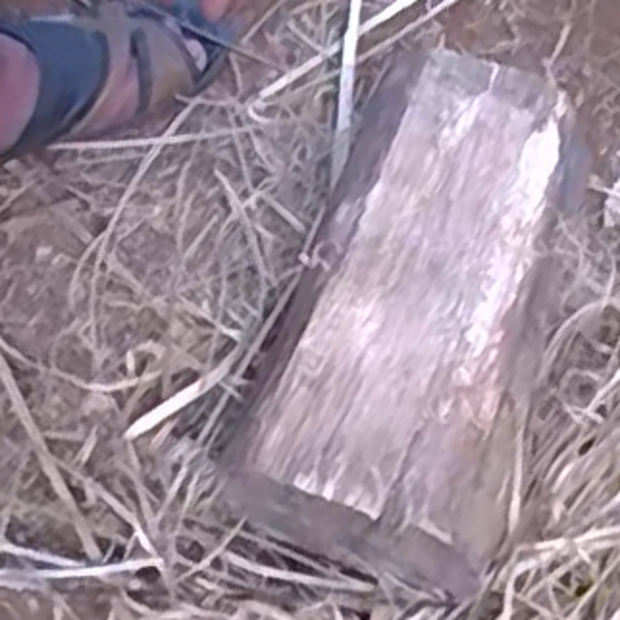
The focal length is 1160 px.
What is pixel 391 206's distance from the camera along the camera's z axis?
1.928ft

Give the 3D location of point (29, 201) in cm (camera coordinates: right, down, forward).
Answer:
(-18.0, -7.1, 74.9)

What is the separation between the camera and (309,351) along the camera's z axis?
0.547 metres

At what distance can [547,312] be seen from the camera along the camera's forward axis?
0.584 m

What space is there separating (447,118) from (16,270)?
288 mm

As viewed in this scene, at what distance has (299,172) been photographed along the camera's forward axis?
29.70 inches

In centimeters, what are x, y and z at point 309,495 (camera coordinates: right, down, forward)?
(0.0, 7.9, 51.5)

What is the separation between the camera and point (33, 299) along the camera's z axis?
2.327 feet

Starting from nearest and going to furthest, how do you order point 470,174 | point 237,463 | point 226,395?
point 237,463, point 470,174, point 226,395

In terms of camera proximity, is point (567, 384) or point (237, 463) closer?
point (237, 463)

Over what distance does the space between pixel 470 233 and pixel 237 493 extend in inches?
6.56

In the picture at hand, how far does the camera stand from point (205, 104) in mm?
776

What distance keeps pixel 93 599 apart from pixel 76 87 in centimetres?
31.8

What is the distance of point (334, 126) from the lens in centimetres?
75.6

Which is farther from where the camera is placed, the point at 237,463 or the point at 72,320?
the point at 72,320

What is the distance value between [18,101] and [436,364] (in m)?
0.337

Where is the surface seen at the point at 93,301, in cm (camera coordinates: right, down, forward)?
(-12.9, -0.6, 70.2)

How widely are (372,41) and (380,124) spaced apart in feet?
0.629

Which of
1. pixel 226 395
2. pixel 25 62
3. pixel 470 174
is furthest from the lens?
pixel 25 62

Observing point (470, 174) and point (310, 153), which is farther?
point (310, 153)

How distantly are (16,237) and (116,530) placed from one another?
21.7 centimetres

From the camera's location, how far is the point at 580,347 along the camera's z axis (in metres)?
0.665

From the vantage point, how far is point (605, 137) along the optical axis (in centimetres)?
76.4
